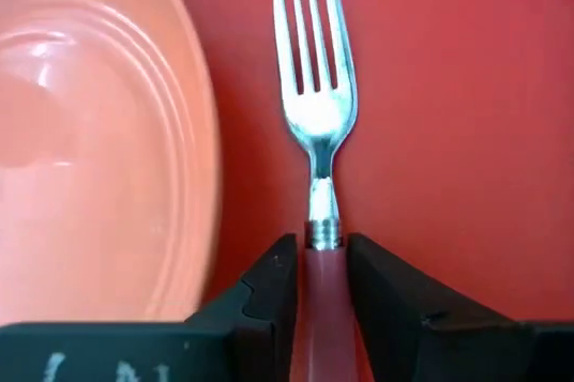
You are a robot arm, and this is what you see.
Q: Looking at the wrist camera feed, what's the up/down separation between the fork and the gripper's pointing line?
A: up: 4.2 cm
Q: Could you tell me how far to the left or right the handle seen at column 331, row 339 is from the fingers?
A: right: 0.2 cm
Q: What is the projected distance from the fingertips to the fork along the approach direction?
A: 2.0 cm
